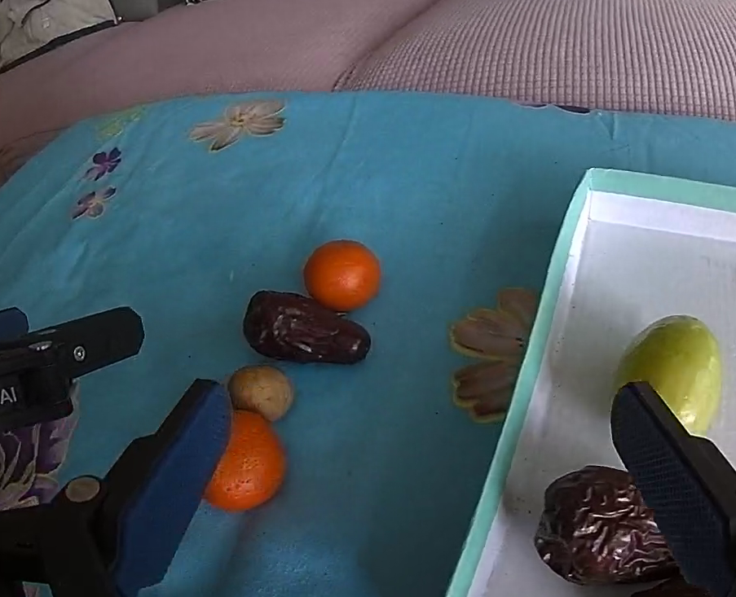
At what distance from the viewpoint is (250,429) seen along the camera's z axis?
0.173 meters

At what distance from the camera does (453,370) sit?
203 mm

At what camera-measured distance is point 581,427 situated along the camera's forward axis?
169 mm

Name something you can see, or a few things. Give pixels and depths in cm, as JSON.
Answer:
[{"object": "date", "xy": [305, 339], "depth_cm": 20.8}, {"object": "green fruit", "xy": [673, 368], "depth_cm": 13.6}]

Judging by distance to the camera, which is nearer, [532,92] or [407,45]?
[532,92]

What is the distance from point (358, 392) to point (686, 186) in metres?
0.181

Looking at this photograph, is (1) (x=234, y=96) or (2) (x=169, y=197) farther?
(1) (x=234, y=96)

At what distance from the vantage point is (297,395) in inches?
8.26

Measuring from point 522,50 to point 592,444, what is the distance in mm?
366

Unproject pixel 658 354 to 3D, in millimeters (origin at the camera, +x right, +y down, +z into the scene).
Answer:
(93, 20, 142)

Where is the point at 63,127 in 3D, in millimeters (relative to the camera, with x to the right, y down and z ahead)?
(-486, -250, 645)

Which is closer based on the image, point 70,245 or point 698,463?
point 698,463

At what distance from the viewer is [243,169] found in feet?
1.121

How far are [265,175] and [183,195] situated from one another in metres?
0.063

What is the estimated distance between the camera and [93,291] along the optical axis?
0.940 ft

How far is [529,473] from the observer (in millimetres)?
163

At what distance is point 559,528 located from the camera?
4.76 inches

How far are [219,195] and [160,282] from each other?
3.08 inches
